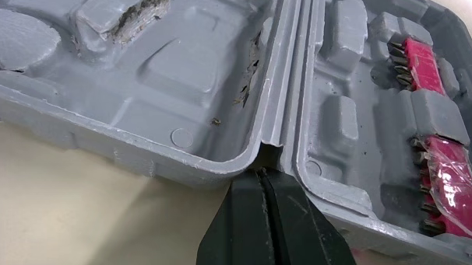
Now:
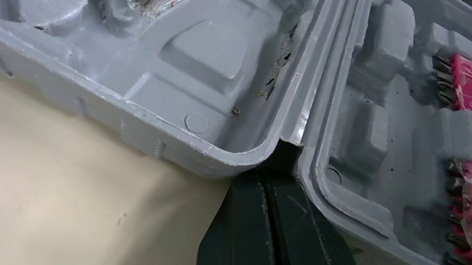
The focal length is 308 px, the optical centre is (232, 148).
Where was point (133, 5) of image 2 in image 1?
moved
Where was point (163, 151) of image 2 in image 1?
moved
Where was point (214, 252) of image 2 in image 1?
on the gripper
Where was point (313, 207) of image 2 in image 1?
on the gripper
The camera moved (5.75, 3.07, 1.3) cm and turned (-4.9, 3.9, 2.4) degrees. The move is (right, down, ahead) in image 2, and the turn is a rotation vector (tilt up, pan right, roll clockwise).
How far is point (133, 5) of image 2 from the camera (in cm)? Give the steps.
In image 1: it moved, so can't triangulate
Depth ≈ 9.1 cm
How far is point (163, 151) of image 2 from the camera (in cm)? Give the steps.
In image 1: it moved, so can't triangulate
Depth ≈ 7.6 cm
